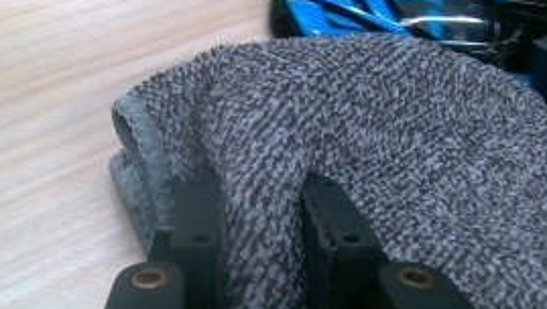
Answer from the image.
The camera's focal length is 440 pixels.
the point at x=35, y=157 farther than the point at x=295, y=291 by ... 3.8cm
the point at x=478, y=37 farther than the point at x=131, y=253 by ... 3.5cm
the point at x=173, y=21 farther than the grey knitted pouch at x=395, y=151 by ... 4.9cm
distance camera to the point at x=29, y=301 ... 10.0cm
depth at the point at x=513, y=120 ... 11.3cm
